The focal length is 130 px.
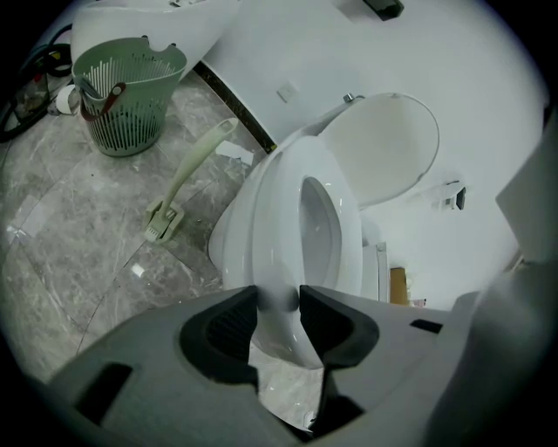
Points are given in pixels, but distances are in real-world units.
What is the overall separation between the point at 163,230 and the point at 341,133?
59.5cm

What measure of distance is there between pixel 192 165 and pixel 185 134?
557 millimetres

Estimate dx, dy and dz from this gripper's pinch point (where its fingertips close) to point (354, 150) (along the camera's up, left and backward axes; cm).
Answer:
(28.5, -23.5, -24.9)

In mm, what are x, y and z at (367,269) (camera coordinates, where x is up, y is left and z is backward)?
(-328, -620, -792)

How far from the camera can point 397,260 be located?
1052 millimetres

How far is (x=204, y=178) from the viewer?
0.51 metres

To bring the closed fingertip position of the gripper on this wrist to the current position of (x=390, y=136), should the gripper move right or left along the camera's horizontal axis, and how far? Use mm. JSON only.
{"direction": "right", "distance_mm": 345}

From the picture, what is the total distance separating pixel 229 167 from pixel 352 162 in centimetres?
55.3

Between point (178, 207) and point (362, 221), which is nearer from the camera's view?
point (178, 207)

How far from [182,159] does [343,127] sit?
2.012 ft

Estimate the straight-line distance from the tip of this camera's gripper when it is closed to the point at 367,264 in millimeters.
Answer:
979

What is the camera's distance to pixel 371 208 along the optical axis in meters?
0.84

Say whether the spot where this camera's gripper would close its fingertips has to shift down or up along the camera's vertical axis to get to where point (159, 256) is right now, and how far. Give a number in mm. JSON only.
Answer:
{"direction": "down", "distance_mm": 58}

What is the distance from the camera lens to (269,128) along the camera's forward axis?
735mm

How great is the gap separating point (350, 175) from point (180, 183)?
0.48 meters

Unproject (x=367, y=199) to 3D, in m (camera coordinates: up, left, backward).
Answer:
(0.087, -0.337, -0.443)

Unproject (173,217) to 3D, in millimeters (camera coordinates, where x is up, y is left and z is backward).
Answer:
(13, 297, -315)

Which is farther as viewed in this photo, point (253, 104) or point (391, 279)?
point (391, 279)

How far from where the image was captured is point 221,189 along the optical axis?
1.841 ft

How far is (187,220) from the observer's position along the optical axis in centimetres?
43.3

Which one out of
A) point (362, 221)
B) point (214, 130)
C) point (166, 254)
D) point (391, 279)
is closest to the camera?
point (214, 130)

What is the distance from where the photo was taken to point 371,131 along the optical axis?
0.31m

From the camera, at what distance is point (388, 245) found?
0.99 meters

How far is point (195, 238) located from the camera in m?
0.44

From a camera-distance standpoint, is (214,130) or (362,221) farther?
(362,221)

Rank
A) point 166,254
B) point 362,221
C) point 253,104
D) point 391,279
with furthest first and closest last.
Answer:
point 391,279 → point 362,221 → point 253,104 → point 166,254

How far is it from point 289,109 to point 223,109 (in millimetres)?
432
